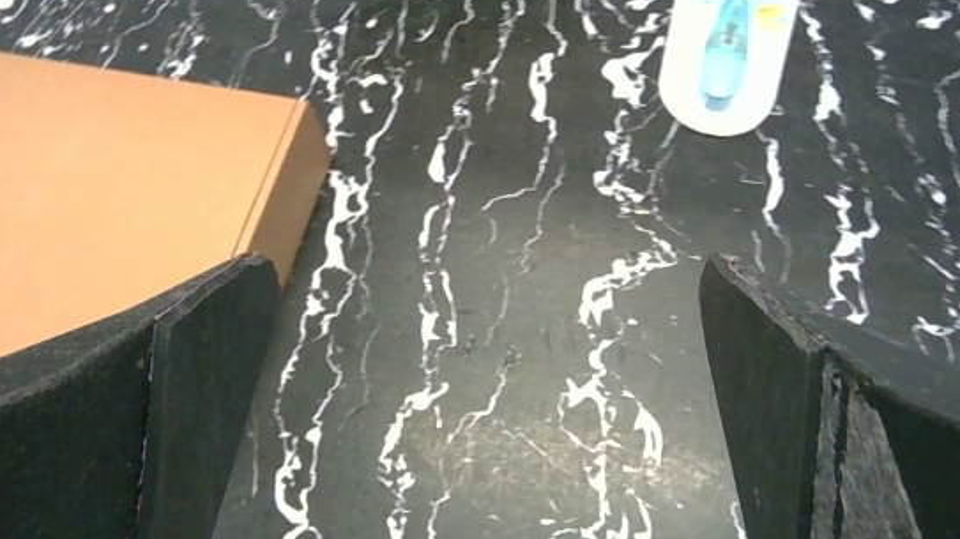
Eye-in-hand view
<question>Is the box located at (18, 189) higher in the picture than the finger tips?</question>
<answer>Yes.</answer>
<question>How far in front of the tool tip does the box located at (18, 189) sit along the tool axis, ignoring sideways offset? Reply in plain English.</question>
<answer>Approx. 17.0 cm.</answer>
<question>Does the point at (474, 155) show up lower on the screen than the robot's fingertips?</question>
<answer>No.</answer>
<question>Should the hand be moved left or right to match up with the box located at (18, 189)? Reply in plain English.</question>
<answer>Easy: left.</answer>
